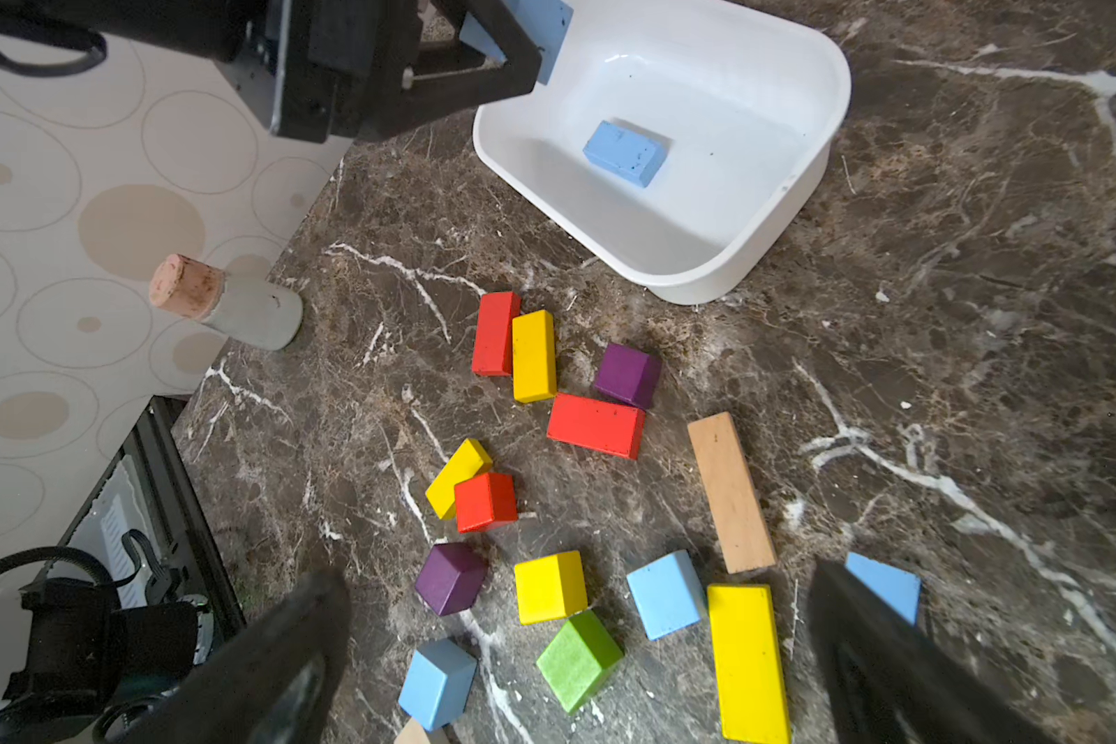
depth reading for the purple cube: 286 millimetres
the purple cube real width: 37 millimetres
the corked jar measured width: 54 millimetres
